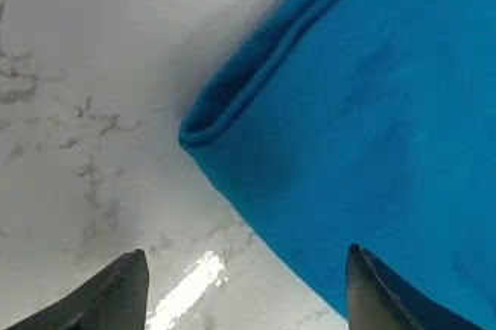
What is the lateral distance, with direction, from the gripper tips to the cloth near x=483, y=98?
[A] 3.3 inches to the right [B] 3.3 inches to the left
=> A
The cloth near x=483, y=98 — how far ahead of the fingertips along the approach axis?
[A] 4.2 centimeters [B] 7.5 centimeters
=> B
